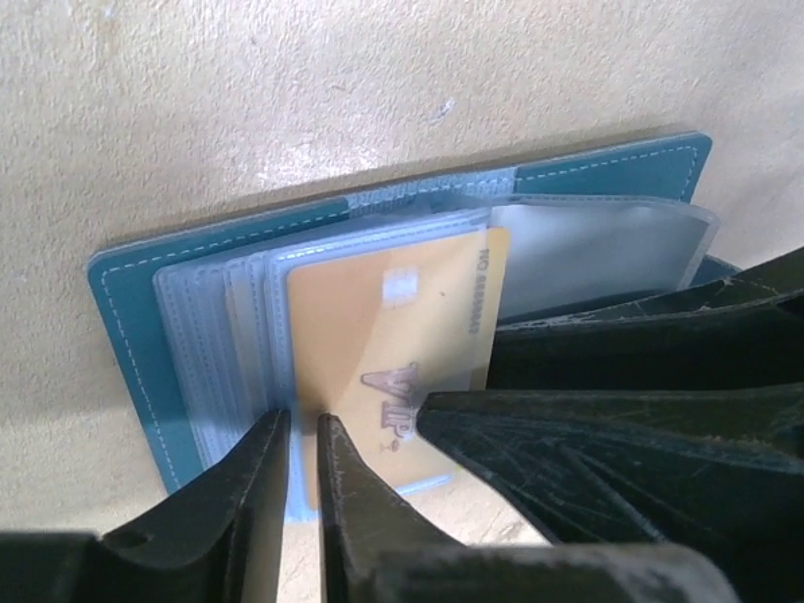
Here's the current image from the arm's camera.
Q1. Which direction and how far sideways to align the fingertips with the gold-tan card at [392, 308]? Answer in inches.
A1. Right: 0.9 inches.

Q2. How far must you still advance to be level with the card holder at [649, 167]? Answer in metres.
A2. About 0.054 metres.

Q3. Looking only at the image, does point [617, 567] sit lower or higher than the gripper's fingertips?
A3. Lower.

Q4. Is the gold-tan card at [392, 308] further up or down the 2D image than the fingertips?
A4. Up.

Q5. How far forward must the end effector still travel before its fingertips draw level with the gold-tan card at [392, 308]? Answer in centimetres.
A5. About 1.4 centimetres.

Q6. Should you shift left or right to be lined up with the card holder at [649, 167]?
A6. Right.

